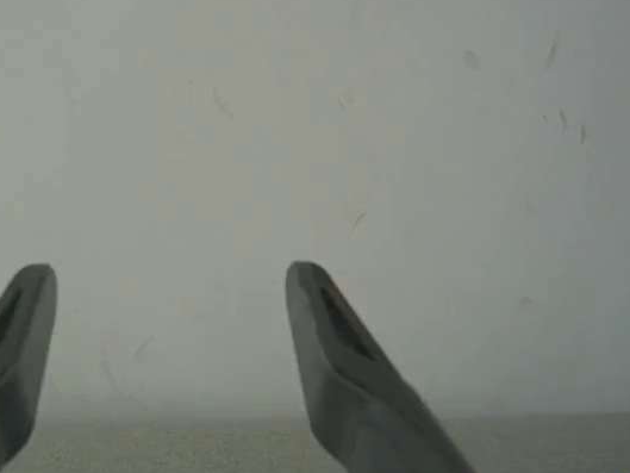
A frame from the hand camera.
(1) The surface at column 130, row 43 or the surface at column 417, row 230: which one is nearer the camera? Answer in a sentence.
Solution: Of the surface at column 130, row 43 and the surface at column 417, row 230, the shallower in depth is the surface at column 130, row 43.
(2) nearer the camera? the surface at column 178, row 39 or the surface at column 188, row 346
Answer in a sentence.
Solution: Weighing the surface at column 178, row 39 against the surface at column 188, row 346 for camera distance, the nearer is the surface at column 178, row 39.
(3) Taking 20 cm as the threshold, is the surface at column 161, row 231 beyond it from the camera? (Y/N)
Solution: Y
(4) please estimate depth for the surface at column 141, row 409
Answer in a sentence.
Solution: From where the picture was taken, the surface at column 141, row 409 is about 57.0 cm away.
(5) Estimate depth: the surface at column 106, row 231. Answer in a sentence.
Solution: From where the picture was taken, the surface at column 106, row 231 is about 49.4 cm away.
